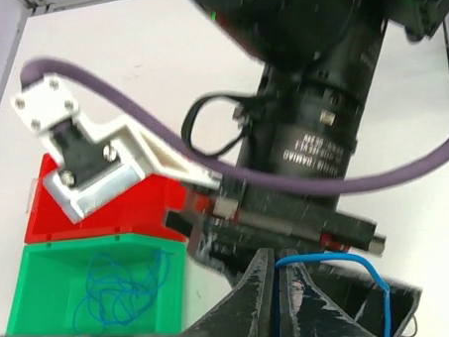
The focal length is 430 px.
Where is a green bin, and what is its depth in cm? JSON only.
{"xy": [99, 283], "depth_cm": 53.9}
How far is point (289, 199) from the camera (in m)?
0.185
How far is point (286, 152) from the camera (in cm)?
20.0
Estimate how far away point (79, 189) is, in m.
0.177
